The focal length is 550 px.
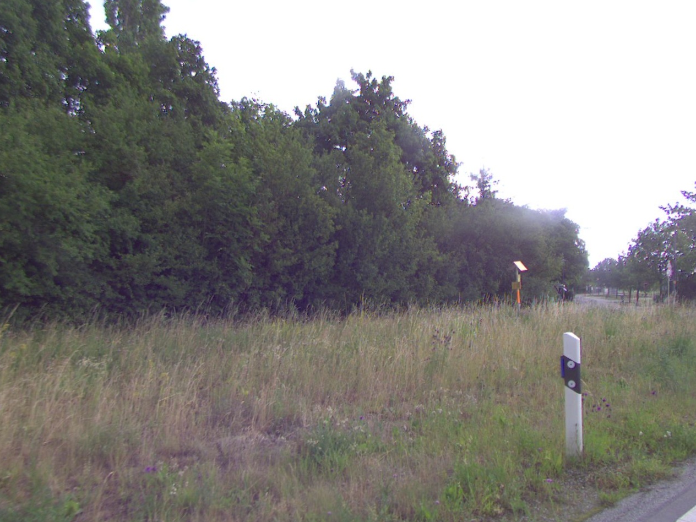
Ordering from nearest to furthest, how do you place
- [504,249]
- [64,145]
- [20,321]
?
[20,321] → [64,145] → [504,249]

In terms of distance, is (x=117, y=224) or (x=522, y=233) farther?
(x=522, y=233)

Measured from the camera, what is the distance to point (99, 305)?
12.8 m

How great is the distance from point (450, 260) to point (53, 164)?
13189mm

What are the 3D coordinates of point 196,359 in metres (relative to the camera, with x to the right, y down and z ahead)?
(-2.28, 1.42, 8.11)

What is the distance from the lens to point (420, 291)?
18.9 metres

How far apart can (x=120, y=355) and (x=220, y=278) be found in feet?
20.9

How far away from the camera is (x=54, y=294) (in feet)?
37.3

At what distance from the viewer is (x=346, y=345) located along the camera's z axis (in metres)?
9.28

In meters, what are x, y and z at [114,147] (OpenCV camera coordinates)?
(-5.42, -2.54, 12.63)

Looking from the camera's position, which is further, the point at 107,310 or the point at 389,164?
the point at 389,164

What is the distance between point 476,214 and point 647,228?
36539 mm

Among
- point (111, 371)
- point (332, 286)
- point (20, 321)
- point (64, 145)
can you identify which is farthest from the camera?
point (332, 286)

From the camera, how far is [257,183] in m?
14.8

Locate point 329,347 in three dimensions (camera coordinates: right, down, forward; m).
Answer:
(-0.32, 1.38, 8.94)

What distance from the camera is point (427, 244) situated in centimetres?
1719

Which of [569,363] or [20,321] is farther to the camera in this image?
[20,321]

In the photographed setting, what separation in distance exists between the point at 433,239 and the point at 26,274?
12825 mm

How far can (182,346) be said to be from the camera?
29.5 ft

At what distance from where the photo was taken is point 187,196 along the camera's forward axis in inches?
524

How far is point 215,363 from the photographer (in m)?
7.94

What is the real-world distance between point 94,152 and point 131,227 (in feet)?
6.67

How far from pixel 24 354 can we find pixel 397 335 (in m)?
6.41
